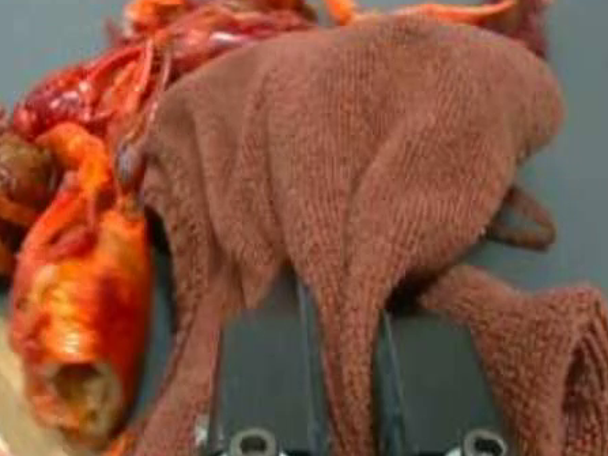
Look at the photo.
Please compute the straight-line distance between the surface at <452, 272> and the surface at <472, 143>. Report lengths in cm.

2.5 centimeters

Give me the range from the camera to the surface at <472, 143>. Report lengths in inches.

5.7 inches

